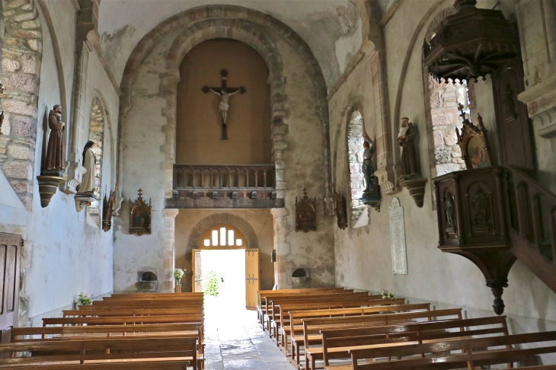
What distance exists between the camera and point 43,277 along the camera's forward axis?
6.75 meters

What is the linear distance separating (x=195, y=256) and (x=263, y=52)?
6.15 m

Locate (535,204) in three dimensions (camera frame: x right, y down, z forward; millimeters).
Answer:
(2392, 181, 4395)

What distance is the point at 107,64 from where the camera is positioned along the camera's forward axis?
34.1 ft

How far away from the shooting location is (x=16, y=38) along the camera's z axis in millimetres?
6605

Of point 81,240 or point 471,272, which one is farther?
point 81,240

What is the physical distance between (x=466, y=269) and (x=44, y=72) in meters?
6.52

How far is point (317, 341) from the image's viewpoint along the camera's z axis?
563 centimetres

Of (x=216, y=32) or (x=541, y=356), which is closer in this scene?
(x=541, y=356)

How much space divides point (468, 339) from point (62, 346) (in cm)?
338

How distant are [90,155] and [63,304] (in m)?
2.65

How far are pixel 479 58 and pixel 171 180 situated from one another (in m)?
8.64

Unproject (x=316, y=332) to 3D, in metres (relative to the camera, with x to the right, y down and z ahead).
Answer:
(0.44, 1.68, 5.39)

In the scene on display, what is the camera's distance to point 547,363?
15.3 feet

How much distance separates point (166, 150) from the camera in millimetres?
12320

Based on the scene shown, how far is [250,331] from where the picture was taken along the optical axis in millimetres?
9258

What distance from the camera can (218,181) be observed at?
12617 mm

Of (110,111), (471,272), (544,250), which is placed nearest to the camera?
(544,250)

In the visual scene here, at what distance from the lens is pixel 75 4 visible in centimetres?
824

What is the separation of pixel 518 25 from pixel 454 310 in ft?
11.4

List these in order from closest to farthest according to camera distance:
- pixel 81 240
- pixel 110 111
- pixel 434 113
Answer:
pixel 434 113 < pixel 81 240 < pixel 110 111

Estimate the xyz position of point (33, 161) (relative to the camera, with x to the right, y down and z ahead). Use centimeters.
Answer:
(-334, -32, 646)

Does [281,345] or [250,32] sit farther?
[250,32]
